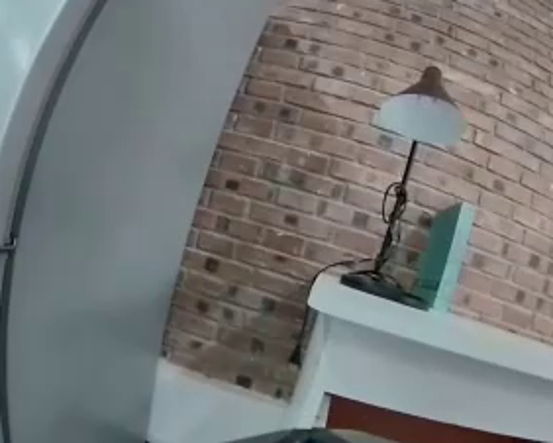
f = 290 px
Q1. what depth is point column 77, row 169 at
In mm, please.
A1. 359 mm

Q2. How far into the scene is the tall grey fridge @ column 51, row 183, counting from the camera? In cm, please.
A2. 32 cm

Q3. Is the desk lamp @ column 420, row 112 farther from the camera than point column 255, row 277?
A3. no

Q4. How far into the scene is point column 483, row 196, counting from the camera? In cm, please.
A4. 73 cm

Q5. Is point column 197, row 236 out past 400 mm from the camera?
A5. yes

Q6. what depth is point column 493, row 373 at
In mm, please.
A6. 199 mm

